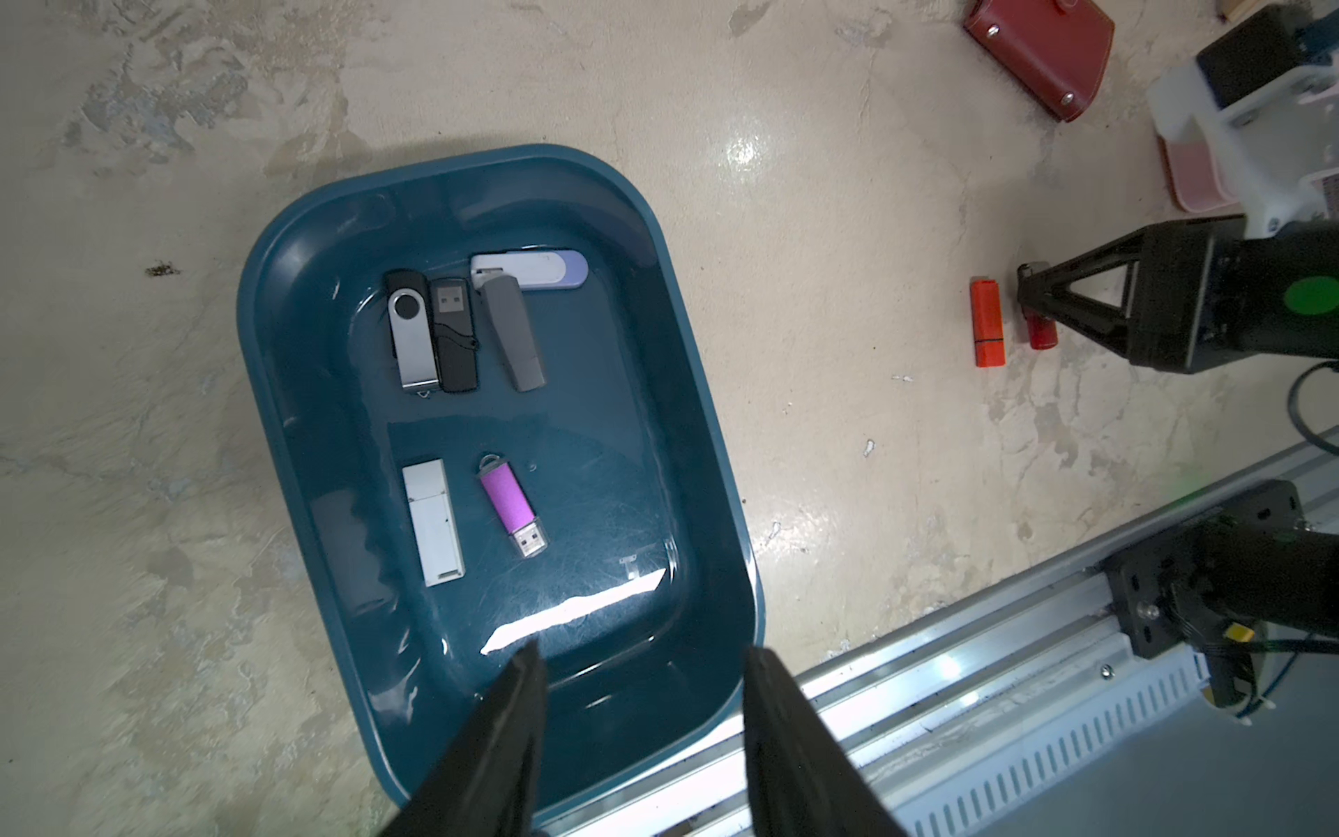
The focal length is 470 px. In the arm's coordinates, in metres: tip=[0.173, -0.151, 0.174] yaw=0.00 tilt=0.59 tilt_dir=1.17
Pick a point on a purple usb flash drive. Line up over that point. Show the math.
Purple usb flash drive: at (495, 472)
Spot straight below the gripper: (576, 530)
Error right in the image ≈ -0.041 m
Error up in the image ≈ 0.030 m
Image right, in the arm's axes = (cos(yaw), sin(yaw)) = (cos(0.00), sin(0.00)) = (1.000, 0.000)
Image up, in the arm's axes = (-sin(yaw), cos(yaw)) = (0.000, 1.000)
Move = error right × image right + error up × image up = -0.041 × (1.000, 0.000) + 0.030 × (0.000, 1.000) = (-0.041, 0.030) m
Target = tip + move = (0.173, -0.151) + (-0.041, 0.030) = (0.132, -0.121) m
Distance to move = √((-0.041)² + 0.030²) = 0.051 m
Already lined up (within 0.02 m)? 0.051 ≥ 0.02, so no
